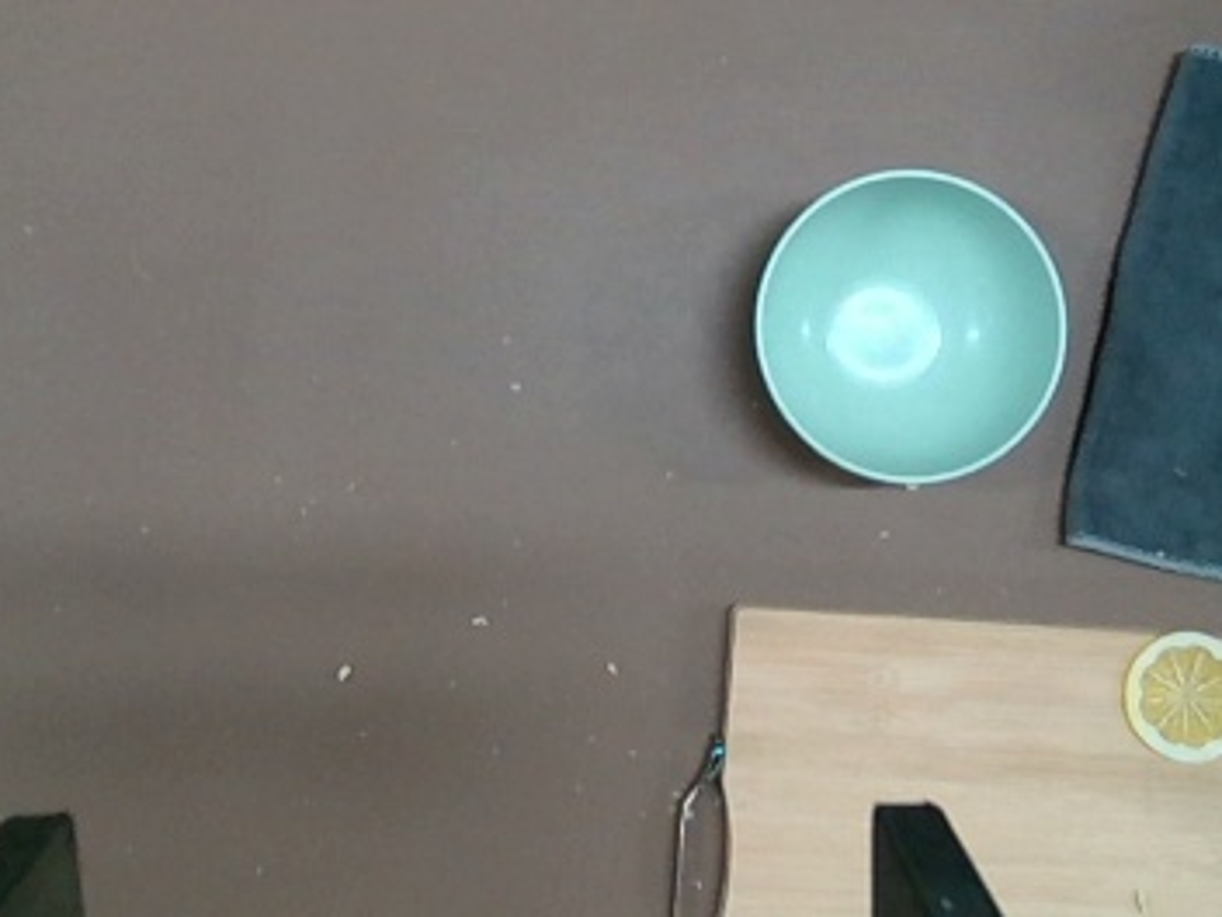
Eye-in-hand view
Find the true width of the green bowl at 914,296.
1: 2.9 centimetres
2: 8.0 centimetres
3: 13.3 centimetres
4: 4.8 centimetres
3
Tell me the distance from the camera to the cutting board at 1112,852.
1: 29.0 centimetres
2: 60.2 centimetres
2
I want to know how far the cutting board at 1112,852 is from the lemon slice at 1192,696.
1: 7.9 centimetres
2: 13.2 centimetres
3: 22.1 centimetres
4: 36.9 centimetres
1
